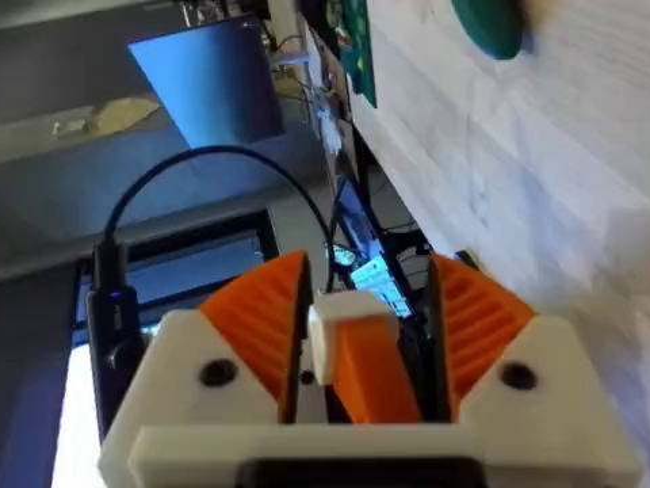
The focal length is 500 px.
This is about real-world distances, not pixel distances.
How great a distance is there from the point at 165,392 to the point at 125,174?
3424mm

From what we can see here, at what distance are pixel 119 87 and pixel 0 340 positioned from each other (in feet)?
5.721

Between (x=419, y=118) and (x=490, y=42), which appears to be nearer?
(x=490, y=42)

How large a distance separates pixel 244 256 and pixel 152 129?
113.3 centimetres

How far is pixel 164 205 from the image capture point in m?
3.729

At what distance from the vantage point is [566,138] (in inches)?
10.99

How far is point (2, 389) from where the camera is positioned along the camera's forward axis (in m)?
2.896

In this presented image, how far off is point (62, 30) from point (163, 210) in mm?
1612

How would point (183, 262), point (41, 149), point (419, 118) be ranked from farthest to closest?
point (183, 262)
point (41, 149)
point (419, 118)

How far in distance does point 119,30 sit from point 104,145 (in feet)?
4.252

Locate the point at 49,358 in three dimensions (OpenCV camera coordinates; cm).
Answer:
(-162.0, 67.5, 304.0)

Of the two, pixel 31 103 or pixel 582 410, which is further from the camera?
pixel 31 103

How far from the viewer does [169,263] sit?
3.784m

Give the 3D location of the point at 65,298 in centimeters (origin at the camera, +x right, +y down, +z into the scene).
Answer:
(-167.6, 35.5, 333.2)

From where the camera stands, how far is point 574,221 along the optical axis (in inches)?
11.56

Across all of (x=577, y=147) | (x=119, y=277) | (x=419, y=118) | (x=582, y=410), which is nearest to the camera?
(x=582, y=410)

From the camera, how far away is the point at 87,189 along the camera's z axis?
3.278 meters

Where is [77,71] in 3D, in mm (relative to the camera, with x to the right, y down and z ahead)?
(-1705, -1199, 3527)

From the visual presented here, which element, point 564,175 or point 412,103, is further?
point 412,103

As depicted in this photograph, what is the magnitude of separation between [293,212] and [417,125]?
11.121 feet

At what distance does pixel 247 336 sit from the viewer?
13.4 centimetres

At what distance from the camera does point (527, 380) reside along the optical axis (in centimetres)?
11.7

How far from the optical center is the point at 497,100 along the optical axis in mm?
347
